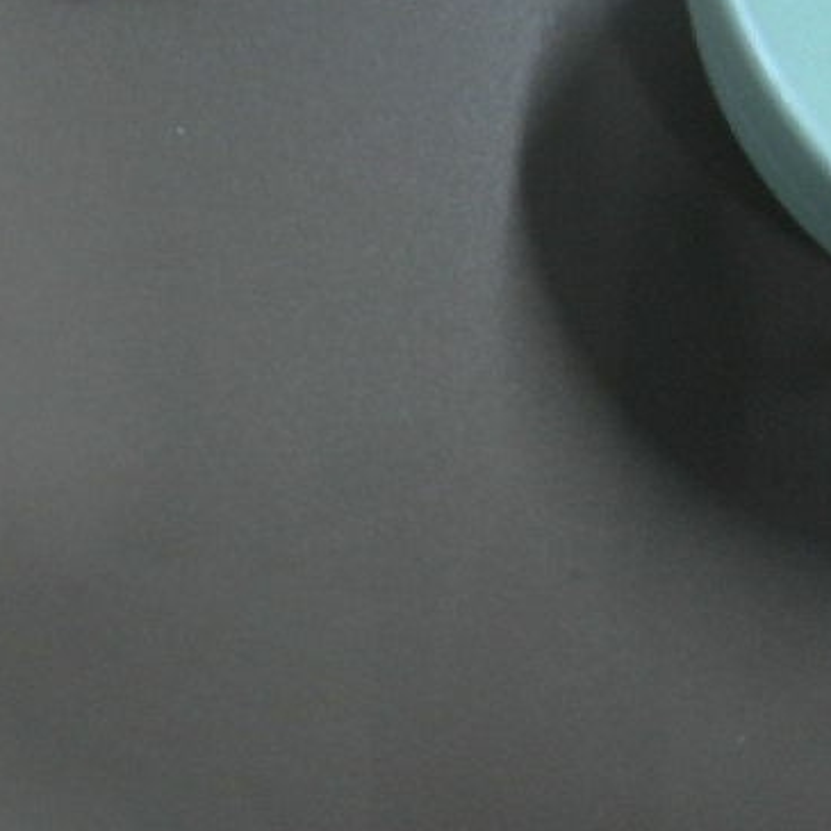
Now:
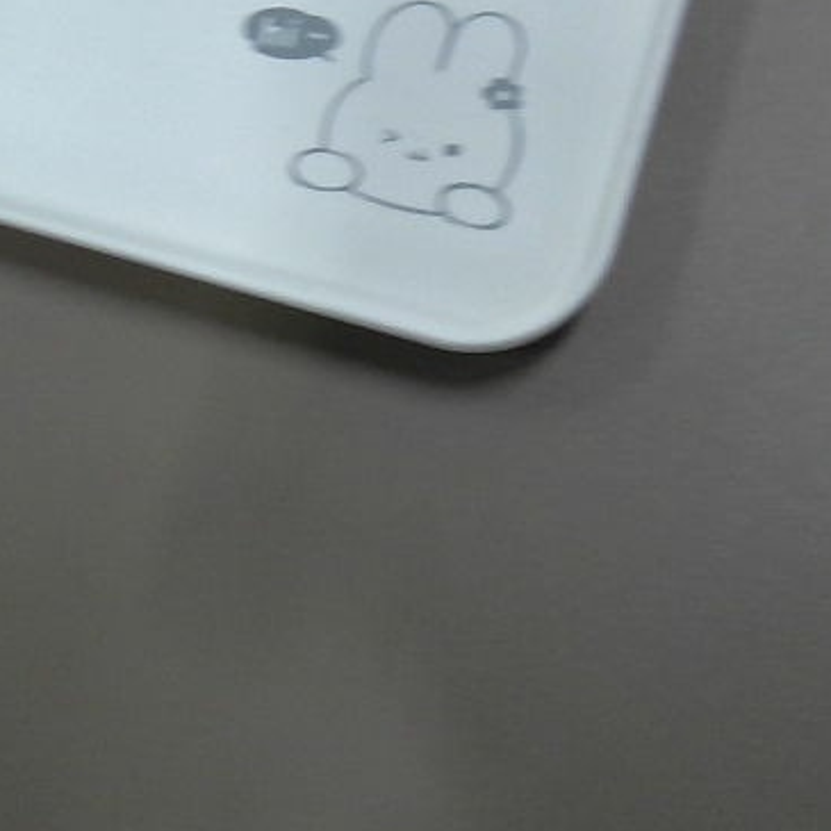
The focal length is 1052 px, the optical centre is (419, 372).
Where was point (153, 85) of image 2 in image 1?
out of view
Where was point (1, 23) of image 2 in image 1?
out of view
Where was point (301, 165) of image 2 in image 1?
out of view
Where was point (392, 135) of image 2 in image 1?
out of view
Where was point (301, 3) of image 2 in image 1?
out of view
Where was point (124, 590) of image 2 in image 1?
out of view
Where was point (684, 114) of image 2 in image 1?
out of view
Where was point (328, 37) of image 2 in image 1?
out of view
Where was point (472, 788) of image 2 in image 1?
out of view
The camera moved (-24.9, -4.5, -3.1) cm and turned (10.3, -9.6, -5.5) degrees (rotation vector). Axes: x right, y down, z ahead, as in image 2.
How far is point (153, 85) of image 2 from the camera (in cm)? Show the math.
Match in image 1: out of view, so can't triangulate
Depth ≈ 29.7 cm
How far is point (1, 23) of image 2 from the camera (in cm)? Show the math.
Match in image 1: out of view, so can't triangulate
Depth ≈ 31.1 cm
